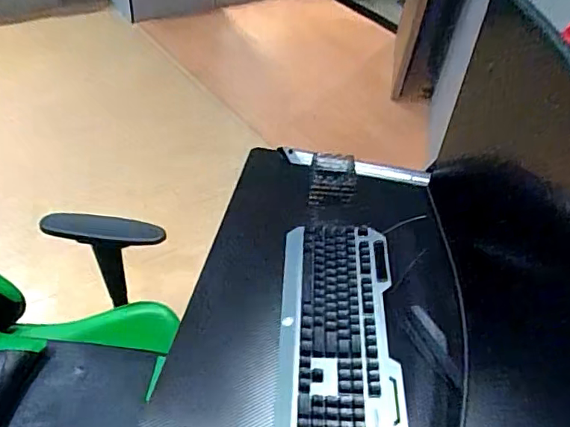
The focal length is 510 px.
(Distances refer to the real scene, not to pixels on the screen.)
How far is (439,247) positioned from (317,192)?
26.9 centimetres

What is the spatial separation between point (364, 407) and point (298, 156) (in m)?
0.61

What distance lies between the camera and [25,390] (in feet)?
3.15

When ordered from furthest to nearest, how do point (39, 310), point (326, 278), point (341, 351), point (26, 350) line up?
1. point (39, 310)
2. point (26, 350)
3. point (326, 278)
4. point (341, 351)

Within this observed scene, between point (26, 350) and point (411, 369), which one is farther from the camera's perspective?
point (26, 350)

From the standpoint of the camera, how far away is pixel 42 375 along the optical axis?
0.99m

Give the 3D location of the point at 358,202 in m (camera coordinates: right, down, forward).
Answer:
(0.141, -0.015, 1.028)

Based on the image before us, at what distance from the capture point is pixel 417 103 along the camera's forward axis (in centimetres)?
263.3

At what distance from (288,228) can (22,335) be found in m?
0.62

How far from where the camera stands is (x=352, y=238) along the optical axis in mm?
944

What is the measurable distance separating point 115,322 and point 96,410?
7.72 inches

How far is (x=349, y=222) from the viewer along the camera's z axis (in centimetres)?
98.9

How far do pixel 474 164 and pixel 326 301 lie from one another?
1.758 ft

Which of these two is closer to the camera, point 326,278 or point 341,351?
point 341,351

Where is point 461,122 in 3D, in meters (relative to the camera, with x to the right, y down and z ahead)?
(0.386, -0.194, 1.209)

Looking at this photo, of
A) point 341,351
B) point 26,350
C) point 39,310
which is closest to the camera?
point 341,351

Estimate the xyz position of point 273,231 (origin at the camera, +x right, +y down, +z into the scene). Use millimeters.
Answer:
(-25, 40, 1028)

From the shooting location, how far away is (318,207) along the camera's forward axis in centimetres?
103.3

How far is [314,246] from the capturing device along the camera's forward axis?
0.94m

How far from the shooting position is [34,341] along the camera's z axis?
1.01m

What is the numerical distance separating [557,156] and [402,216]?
43.1 centimetres

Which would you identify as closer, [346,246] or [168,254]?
[346,246]

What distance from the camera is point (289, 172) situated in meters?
1.15
